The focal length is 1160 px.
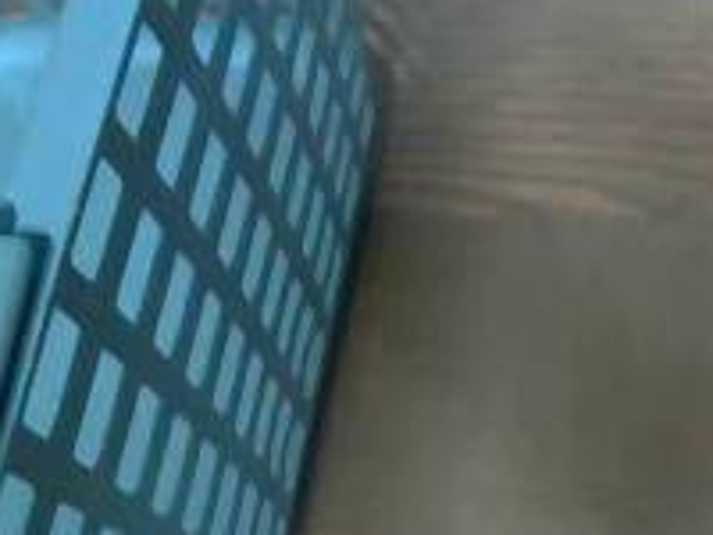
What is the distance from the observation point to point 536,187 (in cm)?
49.2

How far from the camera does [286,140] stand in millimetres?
376

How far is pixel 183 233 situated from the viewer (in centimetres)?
29.4

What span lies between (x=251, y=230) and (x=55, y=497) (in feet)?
0.43

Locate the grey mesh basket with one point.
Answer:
[137,415]

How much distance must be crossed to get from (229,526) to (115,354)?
0.12 meters

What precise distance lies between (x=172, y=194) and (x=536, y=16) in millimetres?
293

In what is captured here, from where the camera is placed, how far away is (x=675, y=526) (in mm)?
417

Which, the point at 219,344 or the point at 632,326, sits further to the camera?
the point at 632,326

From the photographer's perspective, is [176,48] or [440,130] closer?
[176,48]

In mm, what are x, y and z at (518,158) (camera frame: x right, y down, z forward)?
(71, -46, 500)

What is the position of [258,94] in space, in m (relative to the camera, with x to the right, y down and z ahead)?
(-0.027, -0.049, 0.343)

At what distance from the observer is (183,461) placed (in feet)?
1.01

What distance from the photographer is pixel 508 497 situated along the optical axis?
43.8 cm

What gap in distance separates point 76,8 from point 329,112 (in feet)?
0.62

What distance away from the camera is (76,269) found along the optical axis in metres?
0.23

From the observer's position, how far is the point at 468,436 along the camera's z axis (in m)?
0.45

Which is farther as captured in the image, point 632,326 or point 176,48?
point 632,326
